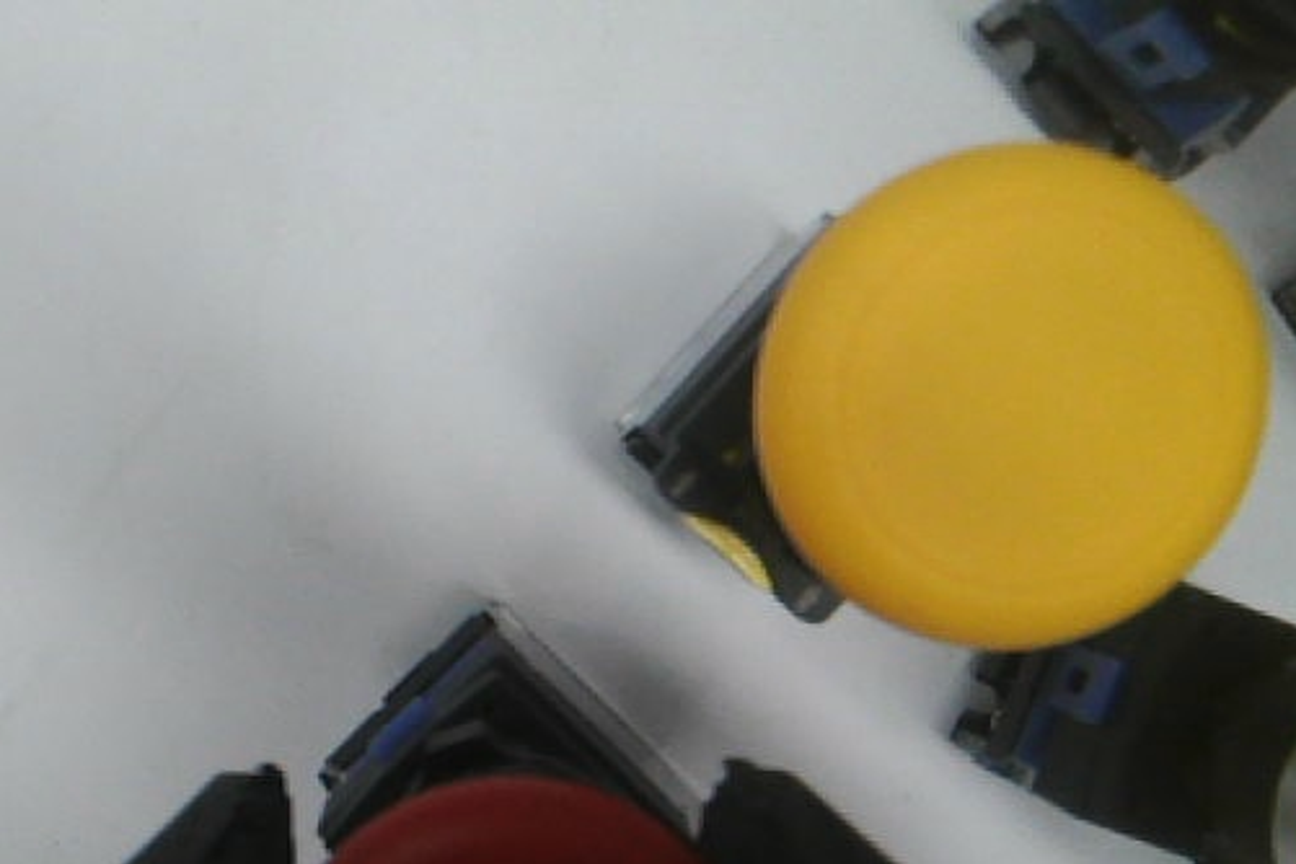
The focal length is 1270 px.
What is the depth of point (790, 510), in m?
0.101
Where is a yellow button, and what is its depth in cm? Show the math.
Position in the image: (1015, 363)
Edge pixels: (898, 623), (1126, 167)
Size in the image = √((1126 − 898)² + (623 − 167)²) = 510 px
True size ≈ 3.8 cm
Distance = focal length × true size ÷ size in the image = 1270 × 3.8 ÷ 510 = 9.5 cm
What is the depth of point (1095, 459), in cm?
9.7
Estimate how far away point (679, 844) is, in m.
0.106
